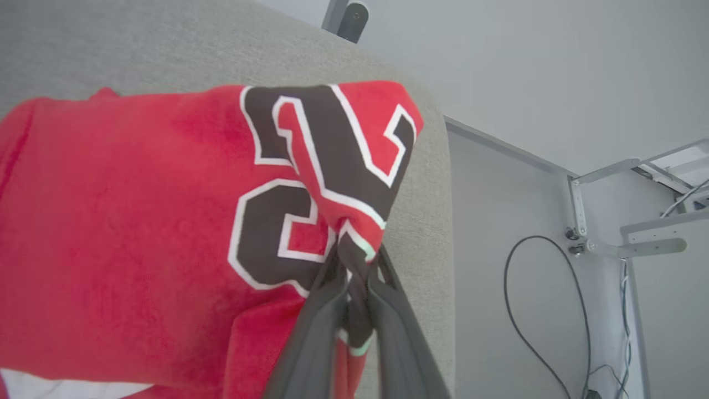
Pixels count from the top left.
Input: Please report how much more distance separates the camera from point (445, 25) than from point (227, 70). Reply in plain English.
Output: The distance from the camera to point (445, 25) exceeds that to point (227, 70) by 29.7 cm.
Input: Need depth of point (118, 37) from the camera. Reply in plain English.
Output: From the viewpoint of this photo, point (118, 37) is 19.8 cm away.
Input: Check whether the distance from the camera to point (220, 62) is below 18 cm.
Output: no
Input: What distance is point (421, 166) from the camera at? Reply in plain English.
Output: The depth at point (421, 166) is 29.4 cm.
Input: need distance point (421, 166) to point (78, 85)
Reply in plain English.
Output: The direct distance between point (421, 166) and point (78, 85) works out to 28.6 cm.
